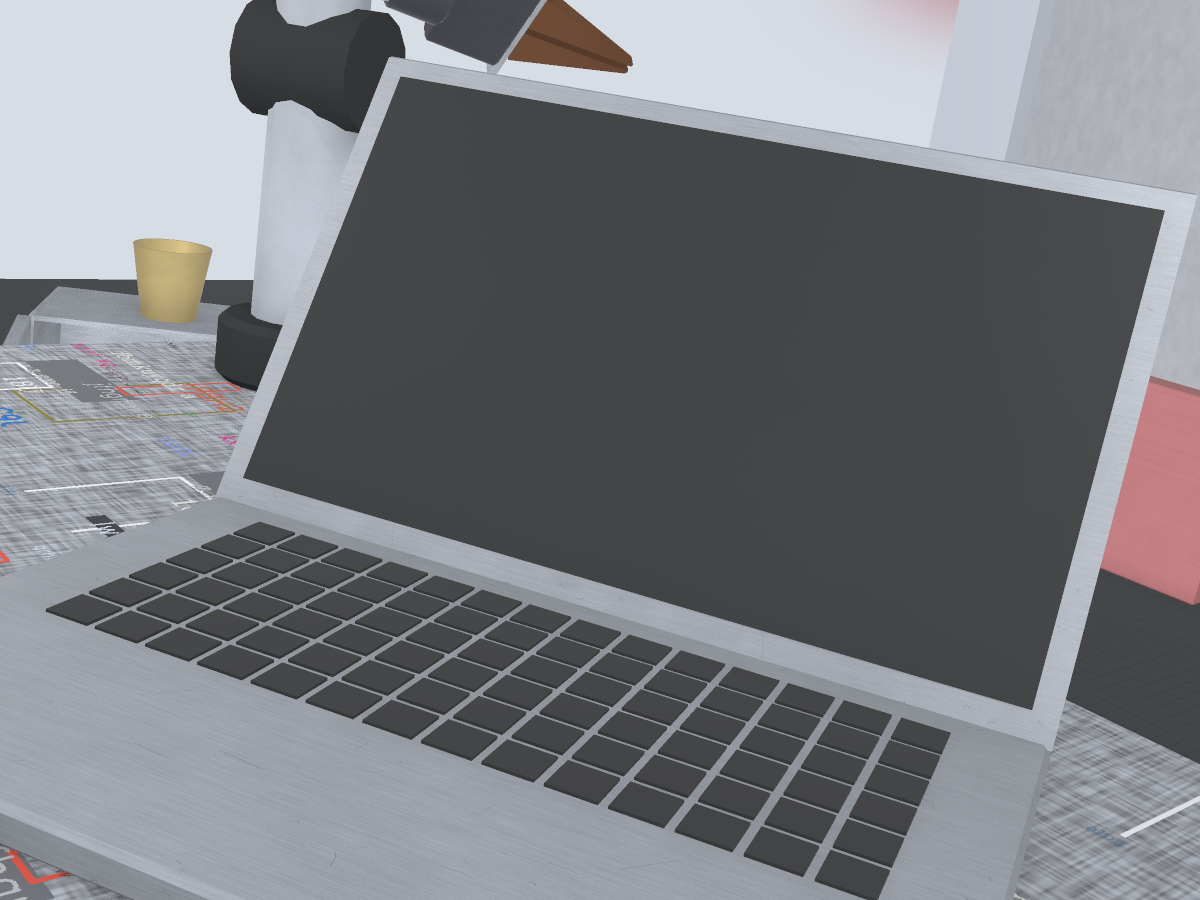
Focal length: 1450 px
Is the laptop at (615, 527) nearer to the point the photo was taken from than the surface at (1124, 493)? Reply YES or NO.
YES
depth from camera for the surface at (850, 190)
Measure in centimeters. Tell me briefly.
The camera sees the surface at (850, 190) at a depth of 53.8 cm.
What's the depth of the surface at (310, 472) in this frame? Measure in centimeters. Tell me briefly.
The range from the camera to the surface at (310, 472) is 56.3 cm.
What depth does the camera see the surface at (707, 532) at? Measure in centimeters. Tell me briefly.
From where the picture was taken, the surface at (707, 532) is about 51.4 cm away.
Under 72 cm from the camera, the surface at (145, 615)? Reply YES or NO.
YES
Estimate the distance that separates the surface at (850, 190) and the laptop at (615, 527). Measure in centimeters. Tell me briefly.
Taking depth into account, the surface at (850, 190) and the laptop at (615, 527) are 15.2 cm apart.
